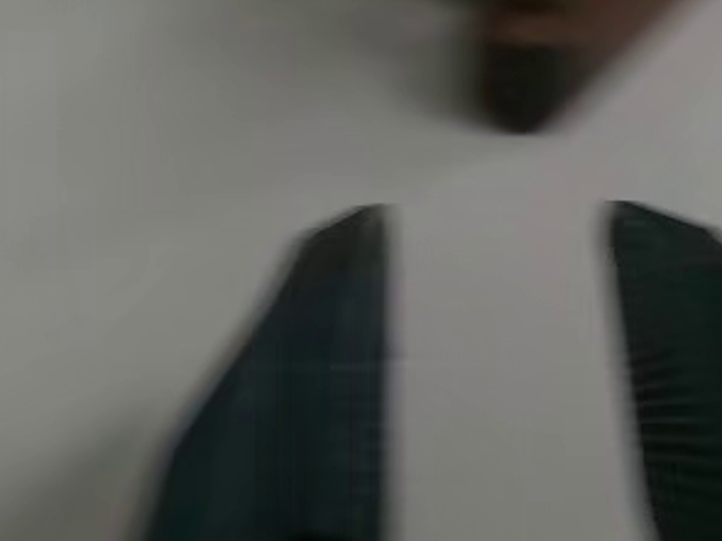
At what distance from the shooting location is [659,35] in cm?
19.7

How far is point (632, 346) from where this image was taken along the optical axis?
83mm

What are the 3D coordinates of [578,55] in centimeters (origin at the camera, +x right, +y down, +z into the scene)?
(4.0, -4.0, 17.3)

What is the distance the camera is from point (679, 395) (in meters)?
0.07

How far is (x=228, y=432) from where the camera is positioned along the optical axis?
69mm

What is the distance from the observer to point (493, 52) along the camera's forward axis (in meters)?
0.17

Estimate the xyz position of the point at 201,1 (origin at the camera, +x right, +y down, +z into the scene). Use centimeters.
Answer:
(-3.5, -5.9, 20.9)

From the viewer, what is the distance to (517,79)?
17.0cm

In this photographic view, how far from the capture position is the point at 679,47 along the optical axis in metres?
0.19

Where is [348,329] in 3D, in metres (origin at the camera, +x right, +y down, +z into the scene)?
(-0.001, 0.004, 0.076)

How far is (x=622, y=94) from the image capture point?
18.4 cm

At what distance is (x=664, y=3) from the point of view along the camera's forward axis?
19.7 centimetres
